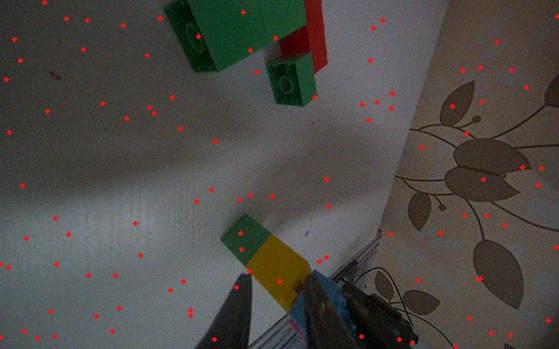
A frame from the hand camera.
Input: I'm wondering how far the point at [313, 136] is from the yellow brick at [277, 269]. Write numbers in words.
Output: fourteen centimetres
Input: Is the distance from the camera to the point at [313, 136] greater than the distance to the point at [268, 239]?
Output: yep
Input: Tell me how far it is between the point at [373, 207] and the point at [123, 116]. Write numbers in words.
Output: fifty-one centimetres
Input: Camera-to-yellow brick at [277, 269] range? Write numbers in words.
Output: fourteen centimetres
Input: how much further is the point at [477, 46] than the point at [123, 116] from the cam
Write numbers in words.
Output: thirty-eight centimetres
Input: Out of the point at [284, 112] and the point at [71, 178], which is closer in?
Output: the point at [71, 178]
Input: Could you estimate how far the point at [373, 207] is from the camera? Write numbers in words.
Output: forty-nine centimetres
